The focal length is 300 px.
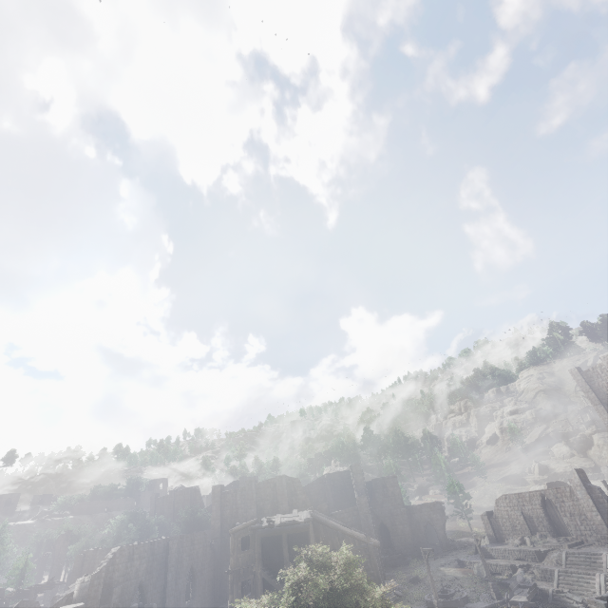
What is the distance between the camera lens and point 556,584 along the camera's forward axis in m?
27.2

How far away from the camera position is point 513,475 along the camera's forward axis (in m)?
71.6

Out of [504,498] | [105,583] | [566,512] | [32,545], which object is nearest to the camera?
[105,583]

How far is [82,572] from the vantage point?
40656mm

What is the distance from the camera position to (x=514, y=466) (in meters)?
77.4

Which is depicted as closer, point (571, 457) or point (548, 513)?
point (548, 513)

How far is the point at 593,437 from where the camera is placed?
61688 mm

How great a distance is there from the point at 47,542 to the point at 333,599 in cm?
8821

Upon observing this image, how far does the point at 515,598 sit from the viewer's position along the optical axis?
26.1m

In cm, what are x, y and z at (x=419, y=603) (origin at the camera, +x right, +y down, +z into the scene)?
(1140, 2959, 3002)

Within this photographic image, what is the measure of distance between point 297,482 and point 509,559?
82.9 ft

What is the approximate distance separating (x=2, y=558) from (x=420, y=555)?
229 ft

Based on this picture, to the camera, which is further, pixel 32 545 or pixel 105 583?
pixel 32 545

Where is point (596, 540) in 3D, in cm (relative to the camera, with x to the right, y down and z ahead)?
(2880, 2327, 2997)

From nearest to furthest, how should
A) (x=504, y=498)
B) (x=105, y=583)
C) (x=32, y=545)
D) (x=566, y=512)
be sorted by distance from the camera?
1. (x=105, y=583)
2. (x=566, y=512)
3. (x=504, y=498)
4. (x=32, y=545)

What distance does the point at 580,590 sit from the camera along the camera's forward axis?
25562 millimetres

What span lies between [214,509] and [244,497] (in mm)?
4268

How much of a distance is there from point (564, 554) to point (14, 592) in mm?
63235

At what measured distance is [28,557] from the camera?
47156mm

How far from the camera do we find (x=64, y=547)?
55.6 meters

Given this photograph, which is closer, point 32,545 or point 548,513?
point 548,513

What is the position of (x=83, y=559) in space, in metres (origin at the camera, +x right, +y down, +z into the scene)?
(-29.90, 34.53, 41.16)

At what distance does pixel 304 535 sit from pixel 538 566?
23892mm
